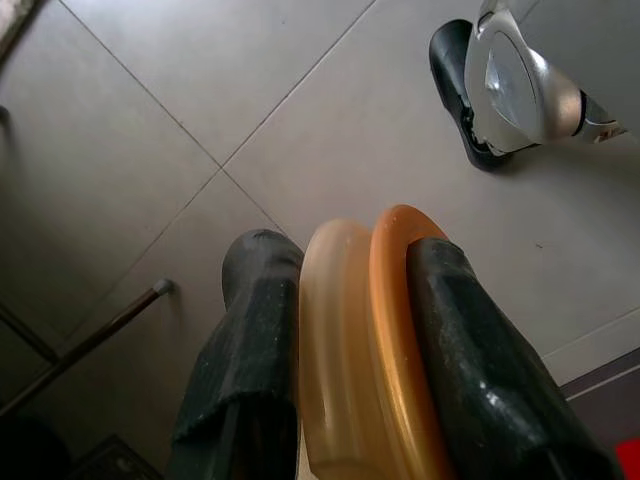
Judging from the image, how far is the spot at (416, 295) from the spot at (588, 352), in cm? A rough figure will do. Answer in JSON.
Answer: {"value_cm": 69}
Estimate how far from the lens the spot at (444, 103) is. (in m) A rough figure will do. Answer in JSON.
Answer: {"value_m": 0.54}
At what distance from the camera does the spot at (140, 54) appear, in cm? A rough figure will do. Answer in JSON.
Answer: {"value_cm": 61}
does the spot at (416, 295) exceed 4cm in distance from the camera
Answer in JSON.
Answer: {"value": true}
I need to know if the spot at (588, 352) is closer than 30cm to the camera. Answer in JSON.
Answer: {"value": false}
